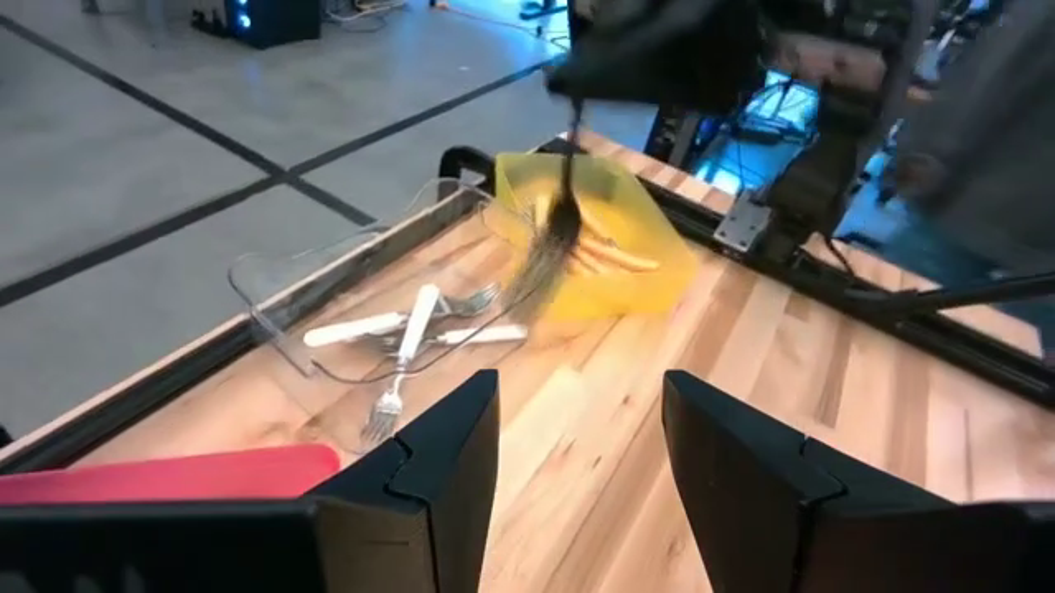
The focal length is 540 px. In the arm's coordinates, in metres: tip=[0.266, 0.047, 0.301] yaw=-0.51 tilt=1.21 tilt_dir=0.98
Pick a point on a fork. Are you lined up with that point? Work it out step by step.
Fork: pixel (386, 410)
Spot straight below the gripper: below the image
Error right in the image: about -0.076 m
Error up in the image: about 0.216 m
Image right, in the arm's axes = (cos(yaw), sin(yaw)) = (cos(-0.51), sin(-0.51)) = (0.873, -0.488)
Image up, in the arm's axes = (-sin(yaw), cos(yaw)) = (0.488, 0.873)
Move = error right * image right + error up * image up = -0.076 * (0.873, -0.488) + 0.216 * (0.488, 0.873) = (0.039, 0.226) m
Target = tip + move = (0.266, 0.047) + (0.039, 0.226) = (0.305, 0.273) m
Length of the move = sqrt(0.039^2 + 0.226^2) = 0.229 m
Lined up (within 0.02 m)? 0.229 >= 0.02, so no
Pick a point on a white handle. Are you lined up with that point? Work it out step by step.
White handle: pixel (342, 331)
Spot straight below the gripper: below the image
Error right in the image: about -0.133 m
Error up in the image: about 0.291 m
Image right, in the arm's axes = (cos(yaw), sin(yaw)) = (cos(-0.51), sin(-0.51)) = (0.873, -0.488)
Image up, in the arm's axes = (-sin(yaw), cos(yaw)) = (0.488, 0.873)
Move = error right * image right + error up * image up = -0.133 * (0.873, -0.488) + 0.291 * (0.488, 0.873) = (0.026, 0.319) m
Target = tip + move = (0.266, 0.047) + (0.026, 0.319) = (0.292, 0.366) m
Length of the move = sqrt(0.026^2 + 0.319^2) = 0.320 m
Lined up (within 0.02 m)? 0.320 >= 0.02, so no
